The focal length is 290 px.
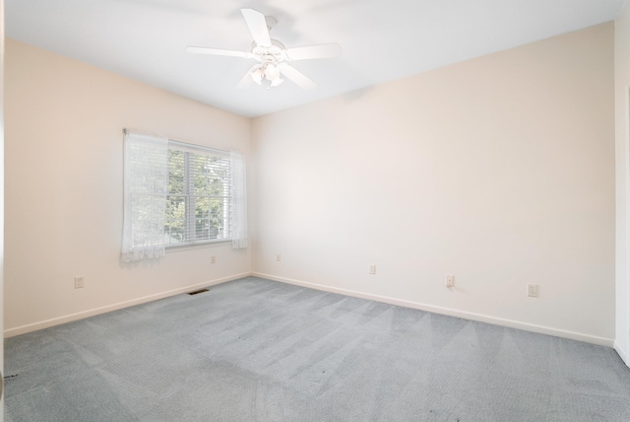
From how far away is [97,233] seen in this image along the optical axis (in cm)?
318

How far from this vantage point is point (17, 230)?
2.66 metres

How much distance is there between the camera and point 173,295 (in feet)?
12.6

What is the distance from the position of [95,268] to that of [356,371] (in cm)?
292

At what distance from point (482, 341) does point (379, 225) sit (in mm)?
1587

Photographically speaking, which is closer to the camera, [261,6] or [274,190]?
[261,6]

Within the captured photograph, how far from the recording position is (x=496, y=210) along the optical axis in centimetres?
288

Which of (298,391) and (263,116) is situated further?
(263,116)

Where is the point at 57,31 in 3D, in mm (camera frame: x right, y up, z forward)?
(-2214, 1545, 2518)

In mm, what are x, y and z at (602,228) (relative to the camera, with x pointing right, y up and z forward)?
(2407, -144, 2447)

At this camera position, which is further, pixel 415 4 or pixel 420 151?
pixel 420 151

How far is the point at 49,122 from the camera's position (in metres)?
2.85

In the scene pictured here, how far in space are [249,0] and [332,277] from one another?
10.4ft

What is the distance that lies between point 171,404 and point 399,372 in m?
1.48

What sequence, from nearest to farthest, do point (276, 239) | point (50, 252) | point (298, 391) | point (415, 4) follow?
point (298, 391), point (415, 4), point (50, 252), point (276, 239)

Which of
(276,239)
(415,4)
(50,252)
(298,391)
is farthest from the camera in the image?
(276,239)

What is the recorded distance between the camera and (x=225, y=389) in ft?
6.15

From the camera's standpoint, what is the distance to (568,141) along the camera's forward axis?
256 cm

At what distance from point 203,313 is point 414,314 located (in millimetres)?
2309

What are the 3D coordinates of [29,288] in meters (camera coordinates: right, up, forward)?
(-2.67, -0.72, 2.73)

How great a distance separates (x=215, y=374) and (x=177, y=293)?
216 centimetres

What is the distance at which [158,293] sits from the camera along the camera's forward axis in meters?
3.70

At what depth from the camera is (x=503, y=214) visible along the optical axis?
2.85 meters
